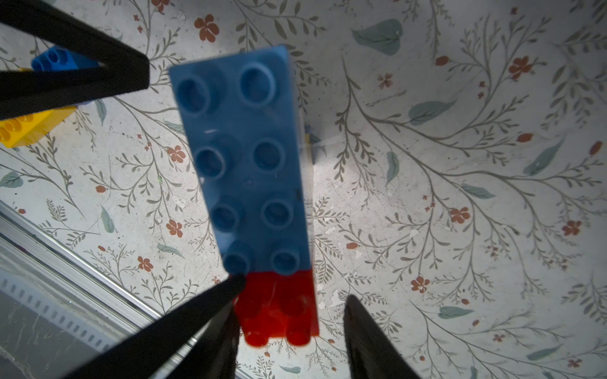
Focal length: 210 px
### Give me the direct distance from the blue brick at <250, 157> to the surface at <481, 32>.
approximately 17.9 cm

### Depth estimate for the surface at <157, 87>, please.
approximately 16.9 cm

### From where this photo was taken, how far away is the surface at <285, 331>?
approximately 8.2 cm

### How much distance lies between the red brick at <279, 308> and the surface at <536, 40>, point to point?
approximately 21.7 cm

